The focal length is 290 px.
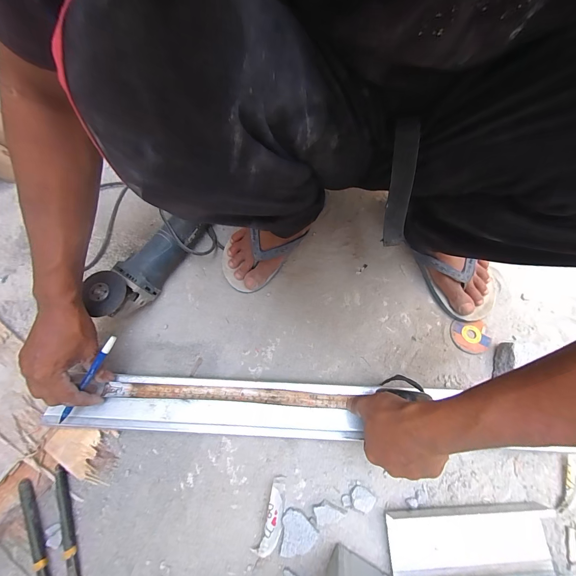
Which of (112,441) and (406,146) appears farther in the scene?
(112,441)

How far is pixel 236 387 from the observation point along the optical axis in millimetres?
439

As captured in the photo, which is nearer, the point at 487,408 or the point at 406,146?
the point at 487,408

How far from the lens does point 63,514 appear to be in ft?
1.337

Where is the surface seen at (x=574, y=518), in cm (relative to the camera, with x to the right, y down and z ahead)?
(39.5, 31.9, 40.4)

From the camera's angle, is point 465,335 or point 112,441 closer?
point 112,441

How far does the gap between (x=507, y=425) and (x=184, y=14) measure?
31.1 centimetres

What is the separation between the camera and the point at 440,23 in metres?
0.158

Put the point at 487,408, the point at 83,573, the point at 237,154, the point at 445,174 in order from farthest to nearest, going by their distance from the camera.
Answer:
the point at 83,573 → the point at 445,174 → the point at 487,408 → the point at 237,154

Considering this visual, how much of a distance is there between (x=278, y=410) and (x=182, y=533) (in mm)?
211

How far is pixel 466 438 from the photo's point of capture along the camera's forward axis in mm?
245

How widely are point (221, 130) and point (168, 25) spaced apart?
0.135 feet

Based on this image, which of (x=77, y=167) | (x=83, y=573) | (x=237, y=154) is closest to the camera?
(x=237, y=154)

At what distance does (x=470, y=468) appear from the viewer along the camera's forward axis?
429 mm

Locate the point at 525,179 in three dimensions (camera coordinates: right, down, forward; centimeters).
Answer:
(17.6, -8.0, 21.7)

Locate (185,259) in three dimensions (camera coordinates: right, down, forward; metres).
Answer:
(-0.192, -0.053, 0.549)

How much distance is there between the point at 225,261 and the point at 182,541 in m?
0.415

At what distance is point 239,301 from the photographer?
522mm

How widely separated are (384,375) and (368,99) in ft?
1.272

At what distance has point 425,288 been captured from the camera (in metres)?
0.531

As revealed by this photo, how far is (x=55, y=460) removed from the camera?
17.14 inches

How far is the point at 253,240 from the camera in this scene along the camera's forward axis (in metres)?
0.517

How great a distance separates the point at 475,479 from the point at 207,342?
0.454 meters
